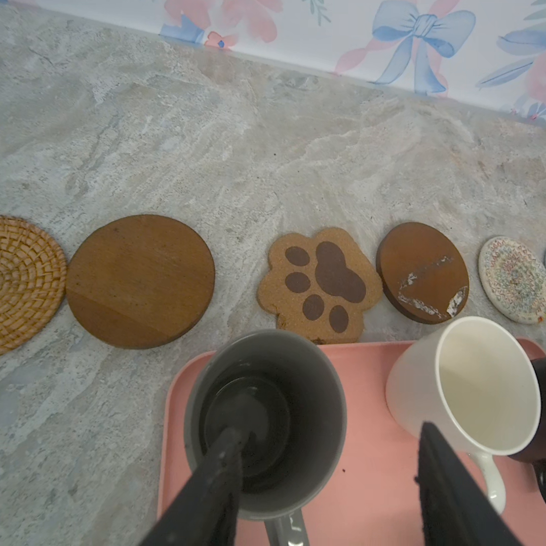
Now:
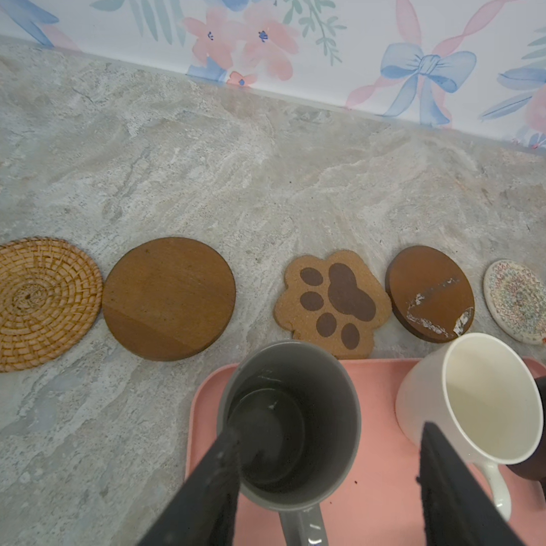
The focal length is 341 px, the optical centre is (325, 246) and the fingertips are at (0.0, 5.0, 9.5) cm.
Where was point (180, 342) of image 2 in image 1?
[153, 329]
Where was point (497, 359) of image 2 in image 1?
[493, 343]
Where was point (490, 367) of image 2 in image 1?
[486, 351]
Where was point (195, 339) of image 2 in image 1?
[171, 325]
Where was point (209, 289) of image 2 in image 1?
[186, 271]
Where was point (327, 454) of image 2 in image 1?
[311, 448]
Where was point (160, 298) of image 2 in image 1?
[131, 282]
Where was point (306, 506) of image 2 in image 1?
[291, 510]
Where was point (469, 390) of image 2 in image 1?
[463, 374]
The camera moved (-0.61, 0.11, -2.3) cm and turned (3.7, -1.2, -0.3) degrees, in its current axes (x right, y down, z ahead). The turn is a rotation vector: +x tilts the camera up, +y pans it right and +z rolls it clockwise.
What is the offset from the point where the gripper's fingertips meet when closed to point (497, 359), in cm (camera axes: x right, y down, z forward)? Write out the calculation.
In image 1: (493, 343)
Lens distortion: small, but non-square pixels can throw off triangulation
Estimated depth ~ 26.4 cm
Right of the camera ~ 13.3 cm
Down from the camera ~ 8.2 cm
Offset = (right, down, depth) - fingertips = (13.3, 8.2, 26.4) - (0.0, 5.0, 9.5) = (13.3, 3.2, 16.9) cm
Is that point where the fingertips would close? no
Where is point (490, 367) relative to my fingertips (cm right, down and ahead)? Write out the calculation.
In image 1: (486, 351)
Lens distortion: small, but non-square pixels can throw off triangulation
Estimated depth ~ 27.0 cm
Right of the camera ~ 13.1 cm
Down from the camera ~ 8.9 cm
Offset = (right, down, depth) - fingertips = (13.1, 8.9, 27.0) - (0.0, 5.0, 9.5) = (13.1, 3.9, 17.5) cm
Is that point where the fingertips would close? no
